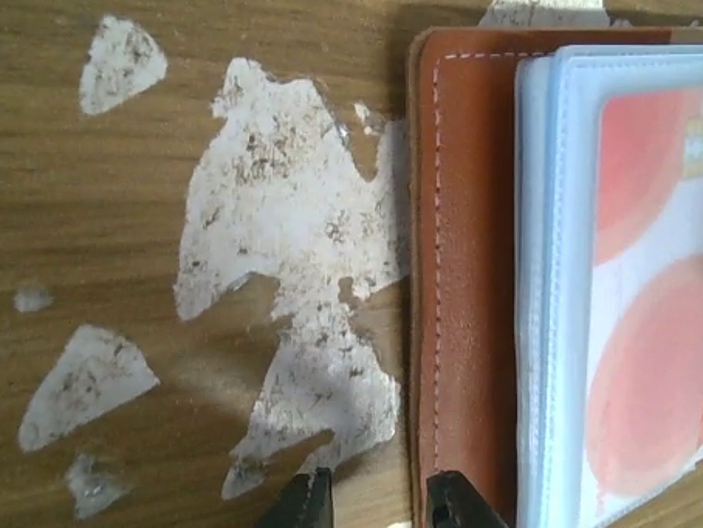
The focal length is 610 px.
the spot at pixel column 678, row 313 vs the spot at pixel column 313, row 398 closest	The spot at pixel column 313, row 398
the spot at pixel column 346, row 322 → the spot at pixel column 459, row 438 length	32 millimeters
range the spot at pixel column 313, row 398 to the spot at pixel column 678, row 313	77 millimeters
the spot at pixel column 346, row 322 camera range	94 millimeters
